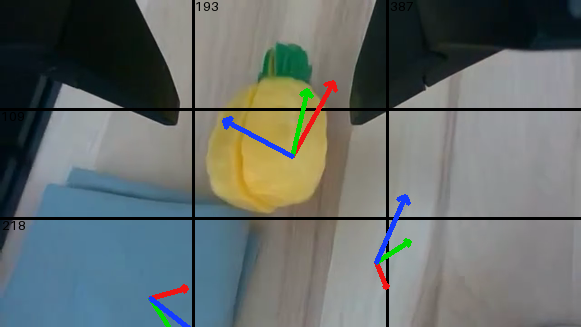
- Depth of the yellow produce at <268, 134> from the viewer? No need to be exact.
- Around 109 millimetres
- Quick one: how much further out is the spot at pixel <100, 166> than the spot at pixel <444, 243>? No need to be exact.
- Around 39 millimetres
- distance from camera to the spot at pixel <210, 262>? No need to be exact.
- Around 119 millimetres
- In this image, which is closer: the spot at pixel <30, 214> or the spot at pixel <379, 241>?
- The spot at pixel <379, 241>
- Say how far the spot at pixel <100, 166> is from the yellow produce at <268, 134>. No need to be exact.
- Around 112 millimetres
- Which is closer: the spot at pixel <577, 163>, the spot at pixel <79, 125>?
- The spot at pixel <577, 163>
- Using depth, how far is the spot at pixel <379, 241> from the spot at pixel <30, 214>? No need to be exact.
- Around 187 millimetres
